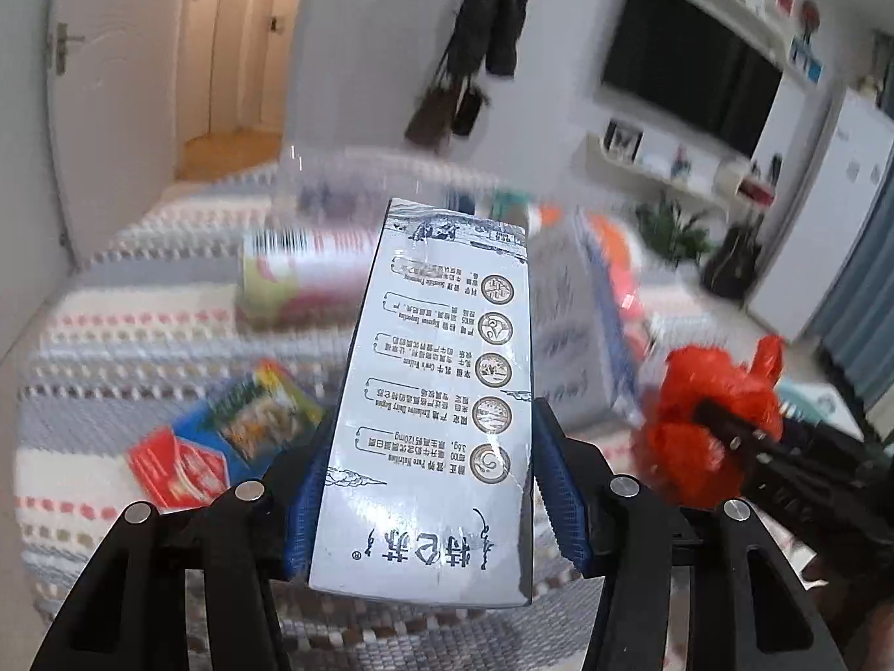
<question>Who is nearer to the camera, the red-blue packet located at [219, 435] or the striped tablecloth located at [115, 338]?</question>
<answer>The red-blue packet is closer to the camera.</answer>
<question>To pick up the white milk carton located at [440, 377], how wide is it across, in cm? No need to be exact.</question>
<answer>Around 6 cm across.</answer>
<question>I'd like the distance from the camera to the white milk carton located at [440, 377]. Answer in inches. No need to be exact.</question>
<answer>It's roughly 4 in from the lens.</answer>
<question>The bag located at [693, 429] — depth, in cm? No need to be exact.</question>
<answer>18 cm.</answer>
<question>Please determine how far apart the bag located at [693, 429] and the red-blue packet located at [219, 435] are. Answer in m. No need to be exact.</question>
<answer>About 0.24 m.</answer>
